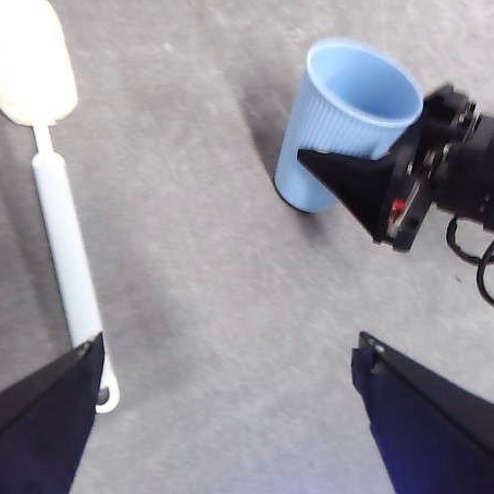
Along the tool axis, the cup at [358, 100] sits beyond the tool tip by 28.0 centimeters.
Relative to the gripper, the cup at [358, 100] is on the right.
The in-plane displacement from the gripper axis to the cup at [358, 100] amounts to 9.8 centimeters to the right and 4.7 centimeters up.
